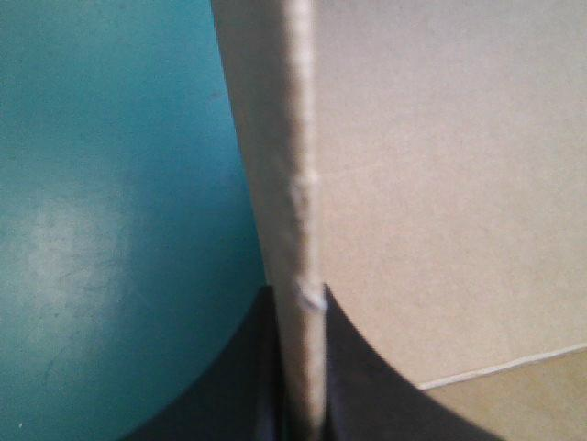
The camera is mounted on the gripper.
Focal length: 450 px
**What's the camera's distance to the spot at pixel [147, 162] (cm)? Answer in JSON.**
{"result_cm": 27.6}

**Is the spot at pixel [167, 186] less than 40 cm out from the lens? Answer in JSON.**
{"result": true}

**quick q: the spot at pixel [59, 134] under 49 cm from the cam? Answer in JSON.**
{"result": true}

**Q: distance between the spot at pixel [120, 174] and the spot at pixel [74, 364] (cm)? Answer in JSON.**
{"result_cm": 11.5}

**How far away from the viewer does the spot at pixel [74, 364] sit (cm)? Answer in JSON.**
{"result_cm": 27.0}

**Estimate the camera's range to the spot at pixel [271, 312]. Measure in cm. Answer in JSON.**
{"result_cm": 9.9}

